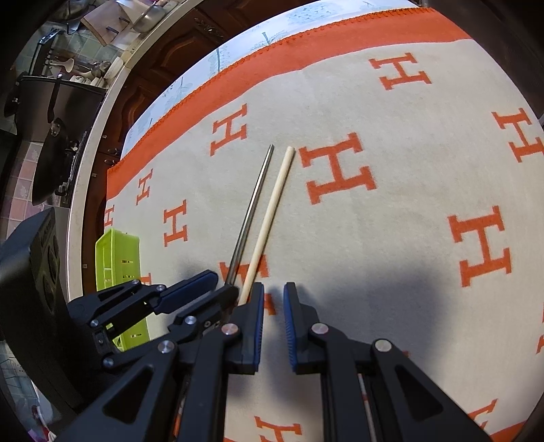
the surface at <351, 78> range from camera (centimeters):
13.0
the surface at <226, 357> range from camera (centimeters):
6.6
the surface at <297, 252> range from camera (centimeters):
14.0
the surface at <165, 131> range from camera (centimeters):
26.0
